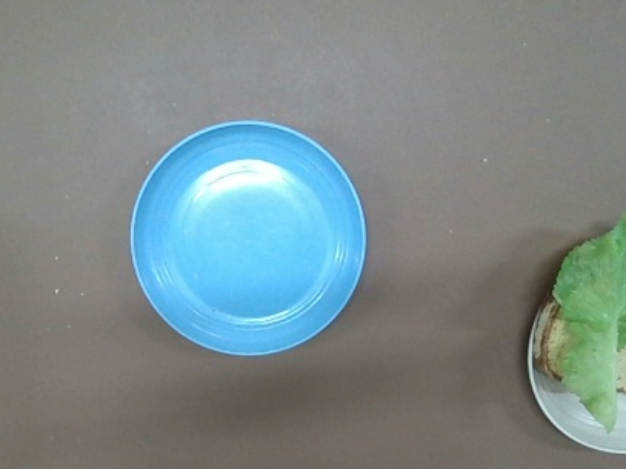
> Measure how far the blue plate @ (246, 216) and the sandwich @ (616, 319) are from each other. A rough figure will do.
About 31 cm, straight-line.
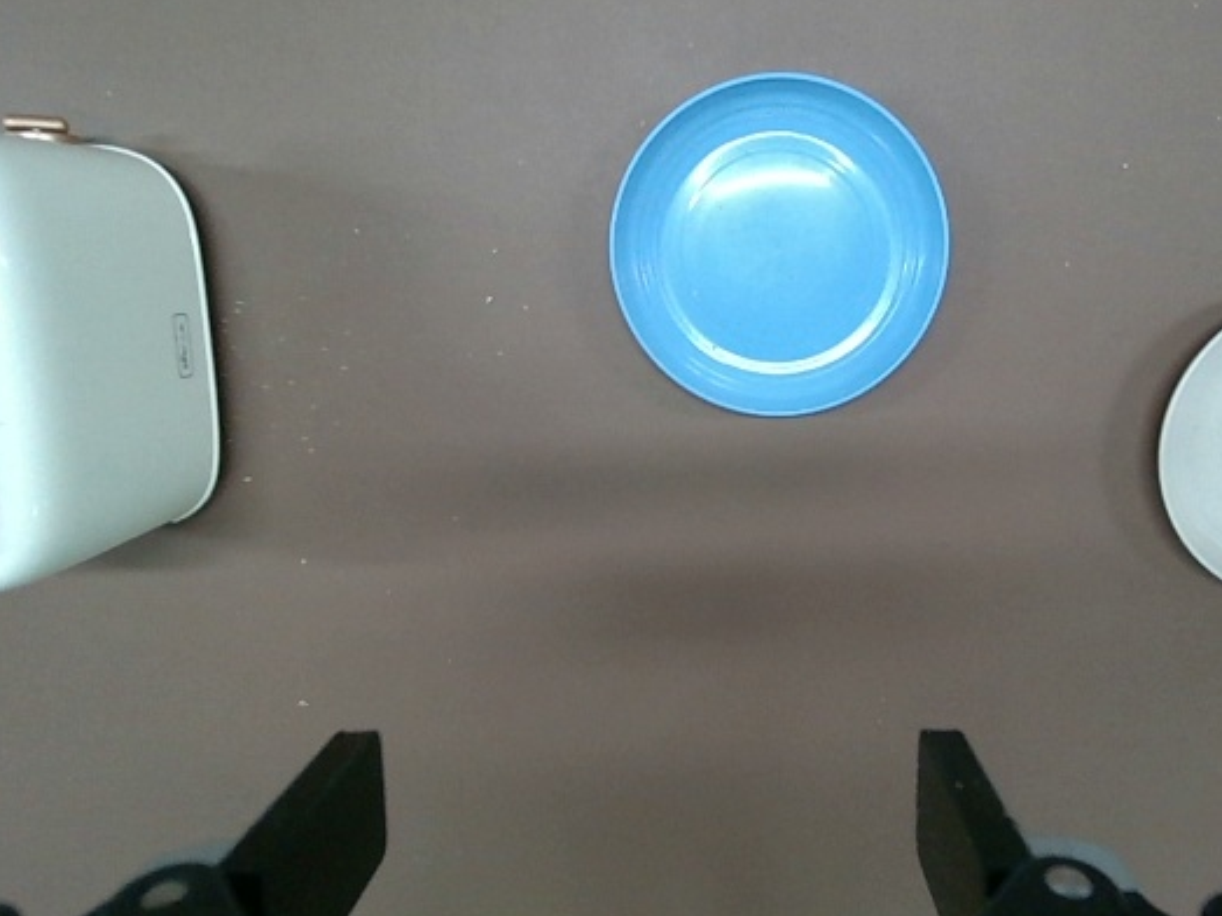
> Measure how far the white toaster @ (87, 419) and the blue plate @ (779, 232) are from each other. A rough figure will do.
About 38 cm, straight-line.
